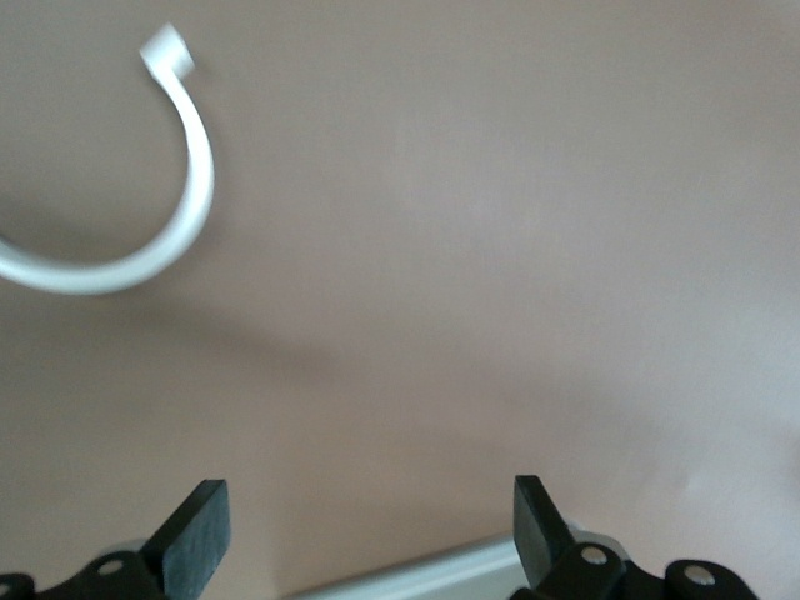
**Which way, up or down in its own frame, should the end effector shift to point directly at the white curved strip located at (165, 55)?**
up

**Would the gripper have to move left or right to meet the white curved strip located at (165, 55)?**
left

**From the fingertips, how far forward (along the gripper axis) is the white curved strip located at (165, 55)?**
14.1 cm

